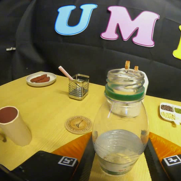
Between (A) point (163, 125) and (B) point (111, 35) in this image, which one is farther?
(B) point (111, 35)

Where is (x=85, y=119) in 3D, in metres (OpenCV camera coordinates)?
(-0.020, 0.113, 0.369)

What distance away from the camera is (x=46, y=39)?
0.773 meters

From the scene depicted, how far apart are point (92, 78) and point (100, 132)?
2.256 feet

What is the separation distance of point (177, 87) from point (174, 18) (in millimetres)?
593

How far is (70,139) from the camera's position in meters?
0.279

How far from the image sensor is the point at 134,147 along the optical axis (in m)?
0.087

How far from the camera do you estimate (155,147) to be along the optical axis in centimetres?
8.3

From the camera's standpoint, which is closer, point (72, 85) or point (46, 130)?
point (46, 130)

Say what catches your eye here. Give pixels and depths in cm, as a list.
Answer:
- wooden table (46,106): 43.2 cm

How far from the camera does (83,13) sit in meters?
0.600

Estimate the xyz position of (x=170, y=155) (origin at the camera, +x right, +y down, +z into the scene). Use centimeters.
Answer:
(6.5, 7.0, 6.2)

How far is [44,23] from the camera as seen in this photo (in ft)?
2.377

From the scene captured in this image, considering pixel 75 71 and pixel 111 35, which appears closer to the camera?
pixel 111 35

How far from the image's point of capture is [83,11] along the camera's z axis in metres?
0.592

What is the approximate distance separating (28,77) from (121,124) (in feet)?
2.475

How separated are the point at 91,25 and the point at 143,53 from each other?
16.31 inches

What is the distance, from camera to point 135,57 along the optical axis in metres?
0.622
